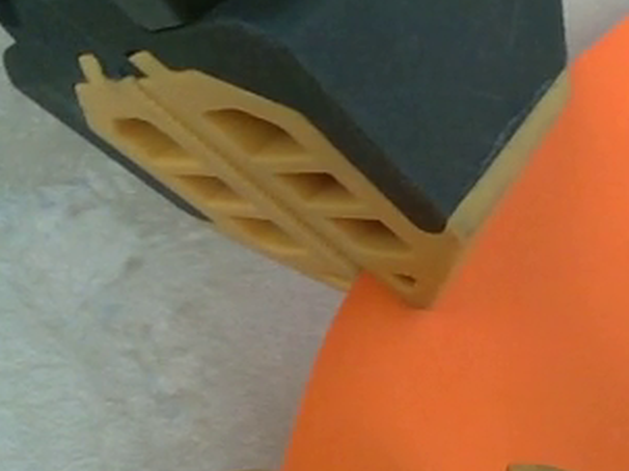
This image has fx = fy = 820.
Can you tell how far the spot at pixel (302, 96) is from the camera? A rough figure will do. Spell it out. Answer: eight centimetres
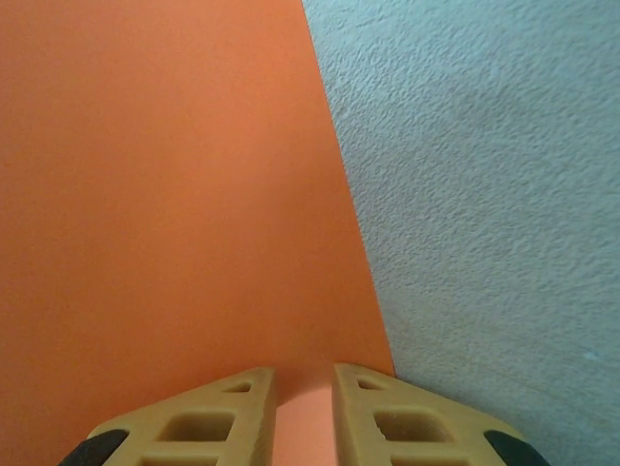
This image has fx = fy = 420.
Can you tell how far the spot at pixel (481, 53) is from the camera? A rough figure will do. Spell it out. Answer: five centimetres
